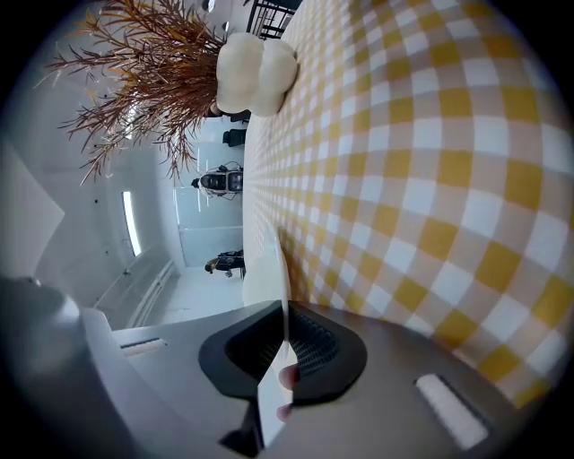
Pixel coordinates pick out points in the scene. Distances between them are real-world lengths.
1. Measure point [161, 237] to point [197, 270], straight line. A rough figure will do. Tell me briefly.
Best guess: 1.3 m.
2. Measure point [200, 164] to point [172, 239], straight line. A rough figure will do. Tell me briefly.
Best guess: 2.0 m.
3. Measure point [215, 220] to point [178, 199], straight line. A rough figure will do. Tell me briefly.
Best guess: 1.1 m.
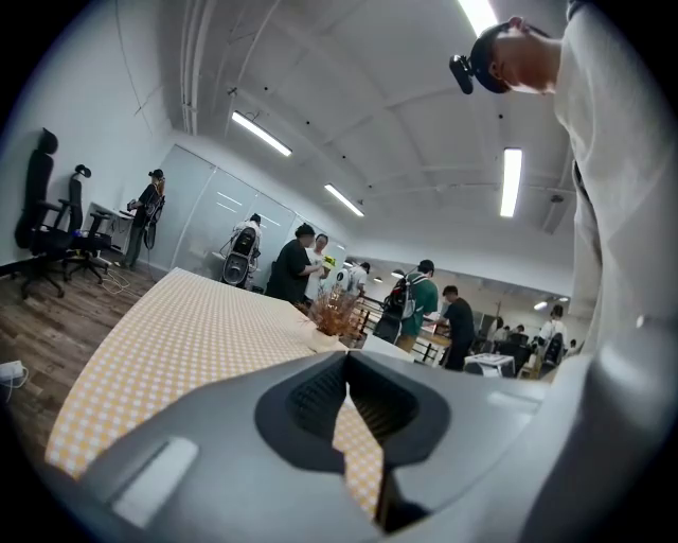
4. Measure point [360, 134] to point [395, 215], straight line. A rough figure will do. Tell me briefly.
Best guess: 2.6 m.
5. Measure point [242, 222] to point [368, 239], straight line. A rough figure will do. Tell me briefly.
Best guess: 3.6 m.
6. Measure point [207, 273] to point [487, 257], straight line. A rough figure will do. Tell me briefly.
Best guess: 5.9 m.
